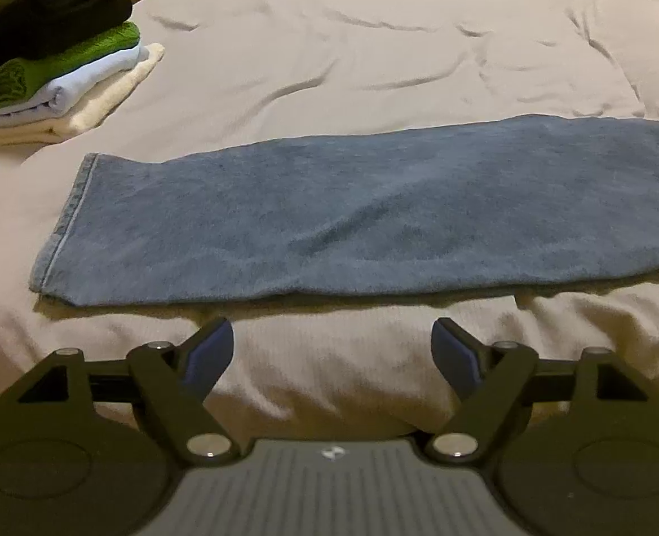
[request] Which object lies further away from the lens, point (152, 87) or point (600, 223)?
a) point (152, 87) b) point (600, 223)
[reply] a) point (152, 87)
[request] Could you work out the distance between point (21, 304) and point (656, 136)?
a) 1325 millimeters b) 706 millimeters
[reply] b) 706 millimeters
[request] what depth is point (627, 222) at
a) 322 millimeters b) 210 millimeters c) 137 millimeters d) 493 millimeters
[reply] a) 322 millimeters
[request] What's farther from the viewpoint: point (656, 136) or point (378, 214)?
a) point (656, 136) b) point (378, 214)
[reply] a) point (656, 136)
